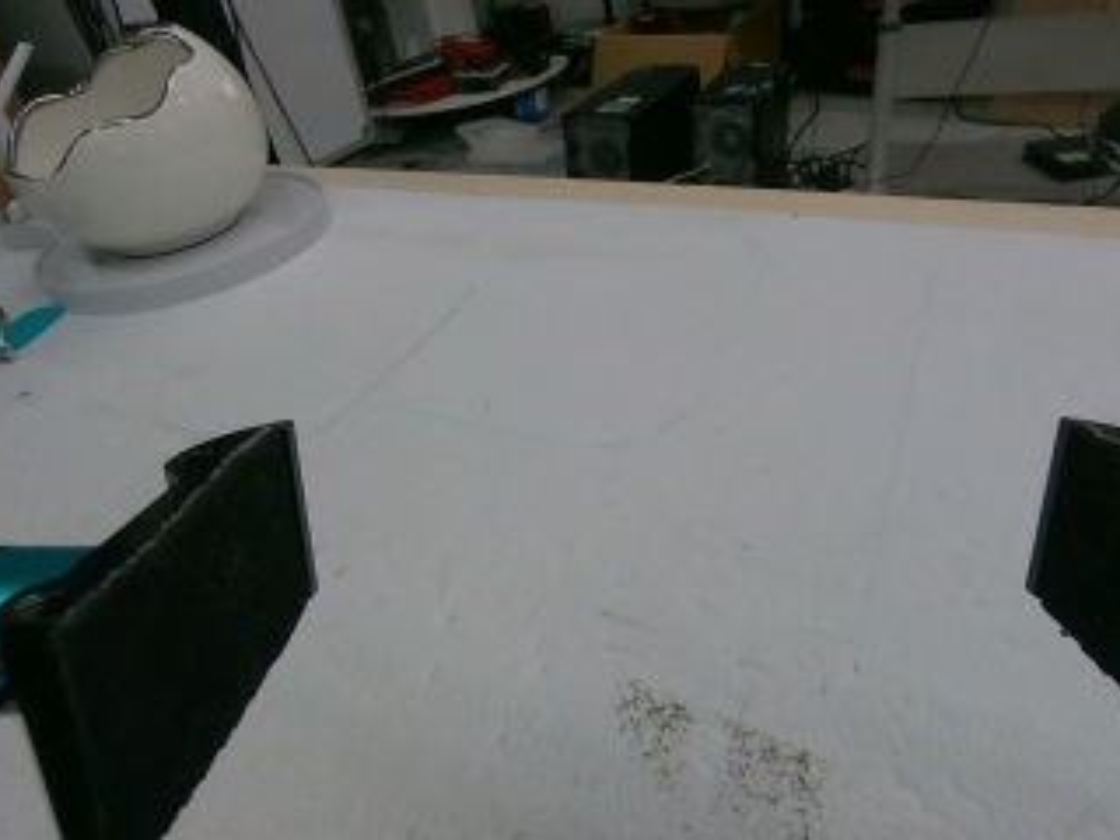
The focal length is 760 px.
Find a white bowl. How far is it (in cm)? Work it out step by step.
Location: (138, 155)
Endpoints: (46, 220), (247, 86)
Span in the image = sqrt((247 - 46)^2 + (220 - 86)^2) = 242 px
Real span: about 12.4 cm
Depth = focal length * real span / span in the image = 760 * 12.4 / 242 = 38.9 cm
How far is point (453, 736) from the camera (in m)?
0.186
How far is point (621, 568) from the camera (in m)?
0.221
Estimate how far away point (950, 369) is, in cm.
27.7
